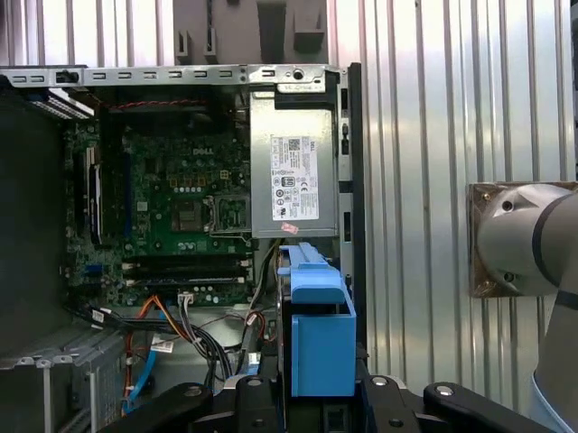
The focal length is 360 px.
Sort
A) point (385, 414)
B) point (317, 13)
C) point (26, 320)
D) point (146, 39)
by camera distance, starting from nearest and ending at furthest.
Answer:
point (385, 414)
point (26, 320)
point (317, 13)
point (146, 39)

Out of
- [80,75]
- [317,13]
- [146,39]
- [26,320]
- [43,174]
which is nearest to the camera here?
[80,75]

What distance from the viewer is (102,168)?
1.307 ft

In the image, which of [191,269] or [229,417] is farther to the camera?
[191,269]

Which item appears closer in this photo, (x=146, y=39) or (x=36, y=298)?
(x=36, y=298)

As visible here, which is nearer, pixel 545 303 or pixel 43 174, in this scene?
pixel 43 174

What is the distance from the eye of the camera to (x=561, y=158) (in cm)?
50.1

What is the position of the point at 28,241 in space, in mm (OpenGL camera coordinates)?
(-280, -22, -384)

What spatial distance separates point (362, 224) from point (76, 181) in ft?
1.216

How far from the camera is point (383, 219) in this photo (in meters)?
0.497

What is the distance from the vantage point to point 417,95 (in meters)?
0.497

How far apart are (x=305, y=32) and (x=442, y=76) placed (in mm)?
203

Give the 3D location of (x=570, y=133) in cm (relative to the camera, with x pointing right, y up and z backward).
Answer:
(40.1, 12.4, -50.1)

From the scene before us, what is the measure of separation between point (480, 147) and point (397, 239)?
17.5 cm

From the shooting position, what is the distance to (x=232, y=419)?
0.339 ft

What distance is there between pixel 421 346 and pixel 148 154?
1.490 feet

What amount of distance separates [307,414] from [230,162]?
0.389 m

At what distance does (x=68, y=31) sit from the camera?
484 millimetres

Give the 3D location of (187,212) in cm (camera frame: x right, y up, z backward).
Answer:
(-13.0, 1.1, -46.8)

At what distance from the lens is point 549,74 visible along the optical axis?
501 mm

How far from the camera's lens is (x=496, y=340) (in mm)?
500

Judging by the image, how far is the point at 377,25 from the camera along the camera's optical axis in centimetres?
49.8

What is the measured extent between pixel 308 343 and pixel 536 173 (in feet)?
1.745
